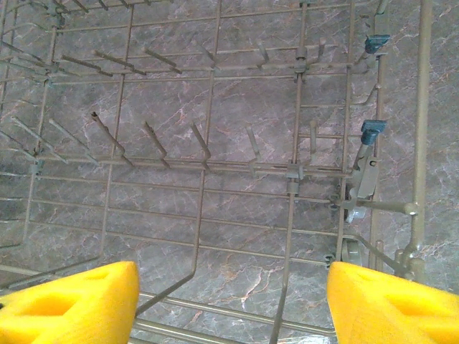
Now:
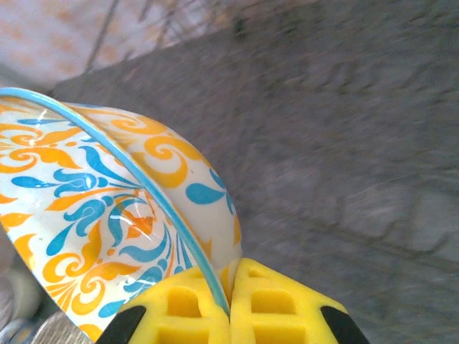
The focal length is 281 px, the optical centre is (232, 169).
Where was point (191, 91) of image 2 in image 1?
out of view
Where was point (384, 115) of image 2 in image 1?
[185, 27]
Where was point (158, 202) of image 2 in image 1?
moved
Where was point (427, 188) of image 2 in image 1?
[230, 96]
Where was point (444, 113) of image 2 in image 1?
[238, 14]
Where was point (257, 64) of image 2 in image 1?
out of view
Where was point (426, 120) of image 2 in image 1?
[224, 25]
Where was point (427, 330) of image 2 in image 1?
[243, 240]
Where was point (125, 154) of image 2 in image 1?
moved
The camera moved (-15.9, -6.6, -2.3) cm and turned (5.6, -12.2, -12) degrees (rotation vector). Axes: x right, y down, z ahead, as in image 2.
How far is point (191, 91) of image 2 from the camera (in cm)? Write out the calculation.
Same point in image 1: out of view, so can't triangulate
Depth ≈ 54.4 cm
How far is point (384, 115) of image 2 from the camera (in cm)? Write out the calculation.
Same point in image 1: (185, 27)
Lens distortion: small
Corrected for the turn = (185, 27) rotated by (-5.6, 12.2, 12) degrees = (272, 60)
Parallax in x = 272 − 384 = -112 px
Pixels from centre = 272 − 232 = 40 px
Depth = (focal length × move right − pixels from centre × move ahead) ÷ parallax = (281 × (-15.9) − 40 × (-2.3)) ÷ (-112) = (-4467.9 − (-92)) ÷ (-112) = -4375.9 ÷ (-112) = 39.1 cm
